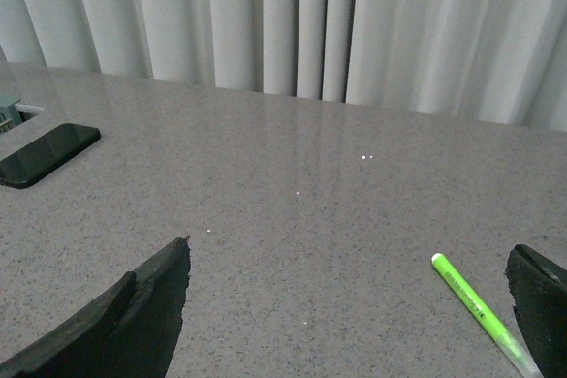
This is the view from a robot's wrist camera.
In the wrist camera image, what side-to-side and up-down translation aligns the tool tip with the green marker? Tell me briefly. Answer: Approximately 16 centimetres to the right and 22 centimetres down.
